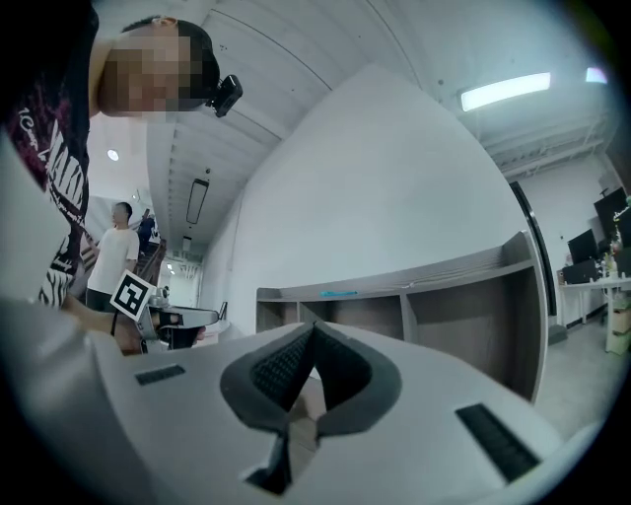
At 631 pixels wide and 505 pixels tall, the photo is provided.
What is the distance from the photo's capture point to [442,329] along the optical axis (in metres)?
0.273

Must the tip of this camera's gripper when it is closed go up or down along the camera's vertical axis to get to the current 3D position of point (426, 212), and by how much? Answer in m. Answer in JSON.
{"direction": "up", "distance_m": 0.161}

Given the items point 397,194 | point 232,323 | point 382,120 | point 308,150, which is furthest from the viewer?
point 232,323

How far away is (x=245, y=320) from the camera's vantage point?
1010 mm

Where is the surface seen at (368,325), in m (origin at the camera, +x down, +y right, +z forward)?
(0.227, 0.155, 0.413)

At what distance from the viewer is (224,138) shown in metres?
1.246

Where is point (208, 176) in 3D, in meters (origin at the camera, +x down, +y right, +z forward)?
(-1.052, -1.512, 1.665)

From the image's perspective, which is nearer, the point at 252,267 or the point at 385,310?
the point at 385,310

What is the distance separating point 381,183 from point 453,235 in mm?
284

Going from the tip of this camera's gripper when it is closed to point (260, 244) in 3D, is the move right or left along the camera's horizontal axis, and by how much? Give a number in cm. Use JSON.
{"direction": "left", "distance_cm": 40.0}

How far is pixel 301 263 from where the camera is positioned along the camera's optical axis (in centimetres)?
67.2

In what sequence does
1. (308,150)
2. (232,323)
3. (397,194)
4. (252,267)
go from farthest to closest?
(232,323) → (252,267) → (308,150) → (397,194)

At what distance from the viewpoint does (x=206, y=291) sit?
8.604 ft

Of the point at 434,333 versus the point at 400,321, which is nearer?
the point at 434,333

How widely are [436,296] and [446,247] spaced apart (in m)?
0.126

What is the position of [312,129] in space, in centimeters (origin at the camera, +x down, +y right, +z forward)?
(-89.7, -3.9, 91.3)

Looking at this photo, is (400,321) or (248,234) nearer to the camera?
(400,321)

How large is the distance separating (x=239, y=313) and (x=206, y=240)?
3391 millimetres

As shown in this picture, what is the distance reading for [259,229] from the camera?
110.8 cm

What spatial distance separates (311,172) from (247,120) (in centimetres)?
114.2

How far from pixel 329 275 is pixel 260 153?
1751mm

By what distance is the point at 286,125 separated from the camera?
1.125m

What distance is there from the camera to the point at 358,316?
1.455 ft

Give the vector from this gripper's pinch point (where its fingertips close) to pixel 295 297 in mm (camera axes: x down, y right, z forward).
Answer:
(153, -92, 541)

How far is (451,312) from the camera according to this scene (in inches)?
10.63

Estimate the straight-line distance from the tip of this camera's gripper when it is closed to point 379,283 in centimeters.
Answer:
35.7

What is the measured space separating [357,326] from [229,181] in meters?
2.349
